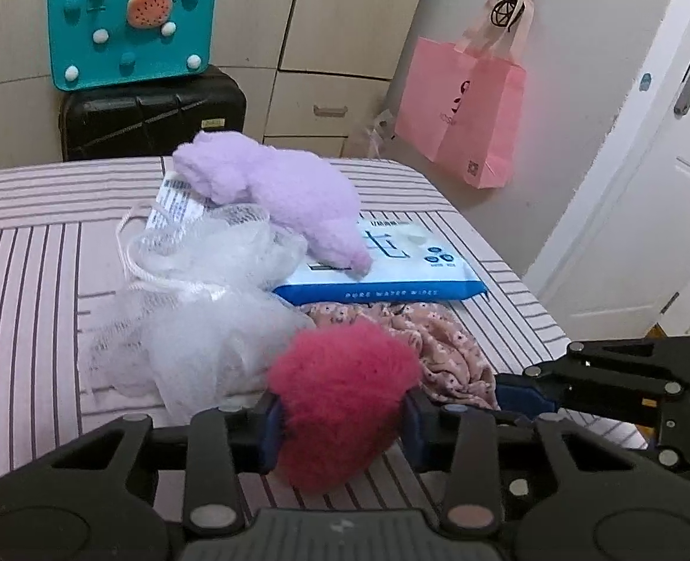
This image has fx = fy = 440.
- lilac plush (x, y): <276, 195>
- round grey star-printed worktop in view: false
